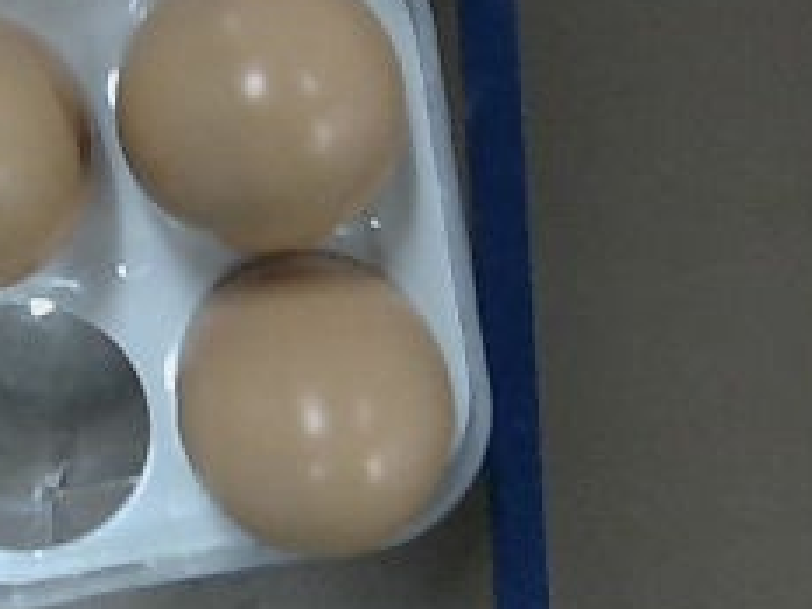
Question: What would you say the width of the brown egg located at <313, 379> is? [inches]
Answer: 1.6 inches

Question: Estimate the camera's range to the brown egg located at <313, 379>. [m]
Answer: 0.231 meters

